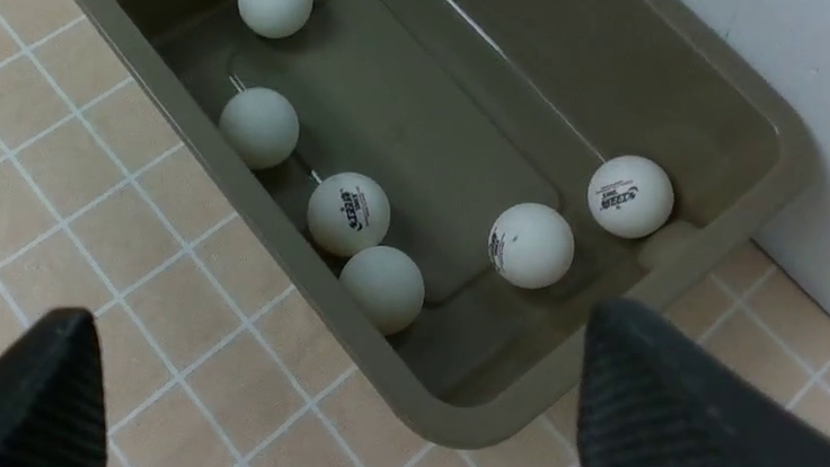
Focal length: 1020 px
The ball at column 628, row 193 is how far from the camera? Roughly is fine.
Around 49 centimetres
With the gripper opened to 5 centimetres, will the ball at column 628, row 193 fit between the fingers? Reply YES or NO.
YES
